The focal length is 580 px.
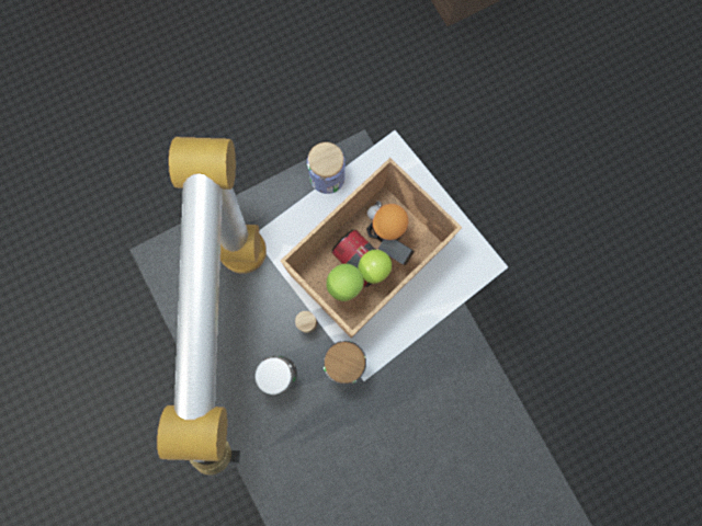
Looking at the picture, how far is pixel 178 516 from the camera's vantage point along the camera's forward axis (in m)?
1.97

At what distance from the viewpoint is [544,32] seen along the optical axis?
89.75 inches

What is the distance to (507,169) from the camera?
2187 millimetres

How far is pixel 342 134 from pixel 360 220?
985 millimetres

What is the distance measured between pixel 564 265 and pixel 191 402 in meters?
1.65

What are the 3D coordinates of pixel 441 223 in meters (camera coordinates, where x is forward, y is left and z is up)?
(1.188, -0.185, 0.082)

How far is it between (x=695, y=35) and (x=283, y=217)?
197.1 centimetres

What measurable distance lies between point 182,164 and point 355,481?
744 mm

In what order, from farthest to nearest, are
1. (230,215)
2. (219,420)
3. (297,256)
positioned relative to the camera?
(297,256)
(230,215)
(219,420)

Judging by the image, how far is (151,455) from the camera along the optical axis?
2.00 metres

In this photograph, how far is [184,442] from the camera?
32.77 inches

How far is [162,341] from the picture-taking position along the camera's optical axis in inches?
81.38

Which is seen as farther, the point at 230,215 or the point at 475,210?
the point at 475,210

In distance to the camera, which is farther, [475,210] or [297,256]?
[475,210]

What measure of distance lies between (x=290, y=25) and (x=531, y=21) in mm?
950

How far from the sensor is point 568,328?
6.873 ft

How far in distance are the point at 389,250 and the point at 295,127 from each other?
3.850ft

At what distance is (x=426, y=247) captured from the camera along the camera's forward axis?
4.237ft

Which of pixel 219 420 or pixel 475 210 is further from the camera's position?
pixel 475 210

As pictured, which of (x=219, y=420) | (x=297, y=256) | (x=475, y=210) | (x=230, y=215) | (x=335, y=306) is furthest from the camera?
(x=475, y=210)

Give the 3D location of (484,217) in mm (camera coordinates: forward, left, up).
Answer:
(2156, -495, 169)

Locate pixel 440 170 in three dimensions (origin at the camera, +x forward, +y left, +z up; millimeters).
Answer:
(2183, -336, 349)

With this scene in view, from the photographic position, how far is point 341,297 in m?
1.13
